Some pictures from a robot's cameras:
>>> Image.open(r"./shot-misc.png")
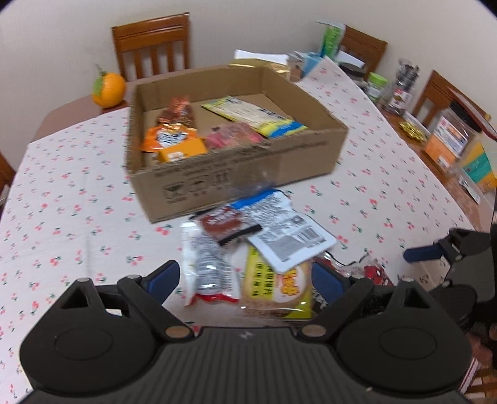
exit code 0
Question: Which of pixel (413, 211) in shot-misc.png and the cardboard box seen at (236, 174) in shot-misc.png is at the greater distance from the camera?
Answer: Pixel (413, 211) in shot-misc.png

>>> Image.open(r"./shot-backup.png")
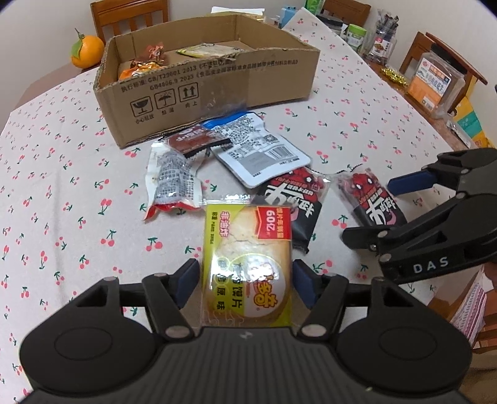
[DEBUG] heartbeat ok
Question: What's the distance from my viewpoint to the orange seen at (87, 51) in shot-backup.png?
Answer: 312 millimetres

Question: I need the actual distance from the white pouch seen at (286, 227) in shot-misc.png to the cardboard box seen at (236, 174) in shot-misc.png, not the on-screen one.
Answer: 74 millimetres

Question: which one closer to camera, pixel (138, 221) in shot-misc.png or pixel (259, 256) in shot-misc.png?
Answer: Pixel (259, 256) in shot-misc.png

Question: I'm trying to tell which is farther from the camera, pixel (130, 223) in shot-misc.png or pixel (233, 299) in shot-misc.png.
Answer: Pixel (130, 223) in shot-misc.png

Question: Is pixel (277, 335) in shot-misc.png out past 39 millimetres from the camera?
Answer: Yes

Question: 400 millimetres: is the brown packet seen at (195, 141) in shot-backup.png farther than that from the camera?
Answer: No

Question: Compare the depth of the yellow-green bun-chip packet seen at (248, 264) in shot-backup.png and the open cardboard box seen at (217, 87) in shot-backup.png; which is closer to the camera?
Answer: The yellow-green bun-chip packet

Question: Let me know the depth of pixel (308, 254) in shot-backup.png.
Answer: 175 millimetres

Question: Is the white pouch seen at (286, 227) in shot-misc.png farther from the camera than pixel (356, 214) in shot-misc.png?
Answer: No

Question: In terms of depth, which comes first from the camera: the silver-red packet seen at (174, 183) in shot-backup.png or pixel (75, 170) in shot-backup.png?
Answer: The silver-red packet seen at (174, 183) in shot-backup.png

